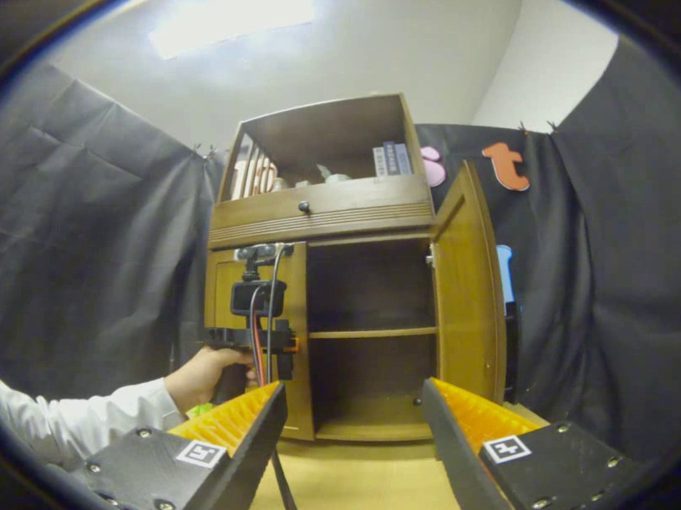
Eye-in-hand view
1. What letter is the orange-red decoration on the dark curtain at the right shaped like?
A lowercase t
2. Estimate the true distance between the surface at (206,441) and the shoe cabinet at (351,300). (Unit: m) Return JSON.
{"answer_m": 0.694}
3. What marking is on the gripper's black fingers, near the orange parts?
Each finger has a small black-and-white square marker on it.
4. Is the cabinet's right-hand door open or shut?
The right-hand door is open.
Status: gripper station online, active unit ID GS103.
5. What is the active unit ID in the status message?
GS103
6. Tell me if the shoe cabinet at (351,300) is farther away than the surface at (307,395). Return JSON.
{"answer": true}
